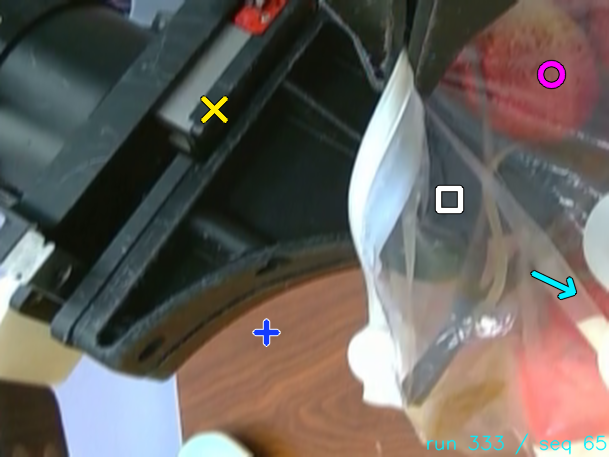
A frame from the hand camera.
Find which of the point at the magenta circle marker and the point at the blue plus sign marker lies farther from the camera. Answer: point at the blue plus sign marker
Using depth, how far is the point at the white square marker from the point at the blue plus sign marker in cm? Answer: 43.6
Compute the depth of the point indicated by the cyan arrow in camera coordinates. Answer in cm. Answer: 16.1
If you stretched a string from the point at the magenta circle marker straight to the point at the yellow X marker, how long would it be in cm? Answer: 8.1
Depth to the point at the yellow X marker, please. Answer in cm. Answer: 14.6
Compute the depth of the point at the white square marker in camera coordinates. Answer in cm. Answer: 15.2
